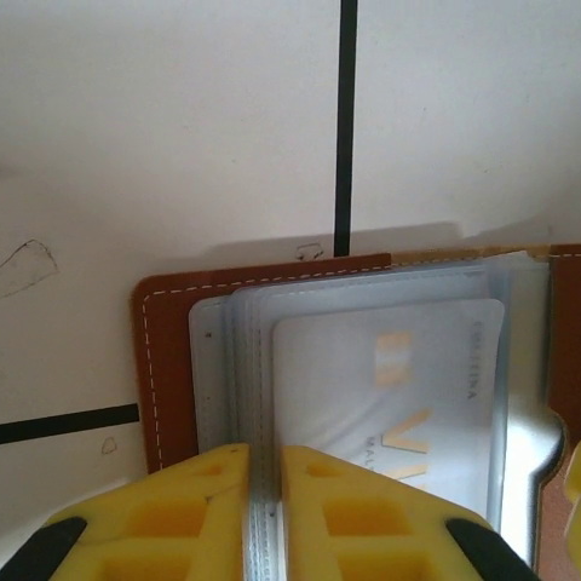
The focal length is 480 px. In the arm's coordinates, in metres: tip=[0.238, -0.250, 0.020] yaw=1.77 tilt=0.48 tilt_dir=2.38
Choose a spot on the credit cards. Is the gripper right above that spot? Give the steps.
Credit cards: at (381, 375)
Going straight down, the gripper lands at: (259, 460)
Gap right in the image ≈ 0.027 m
Gap up in the image ≈ 0.015 m
Image right, in the arm's axes = (cos(yaw), sin(yaw)) = (cos(1.77), sin(1.77)) = (-0.198, 0.980)
Image up, in the arm's axes = (-sin(yaw), cos(yaw)) = (-0.980, -0.198)
Move = gap right × image right + gap up × image up = 0.027 × (-0.198, 0.980) + 0.015 × (-0.980, -0.198) = (-0.020, 0.023) m
Target = tip + move = (0.238, -0.250) + (-0.020, 0.023) = (0.218, -0.227) m
Length of the move = √((-0.020)² + 0.023²) = 0.030 m
Lined up (within 0.02 m)? 0.030 ≥ 0.02, so no
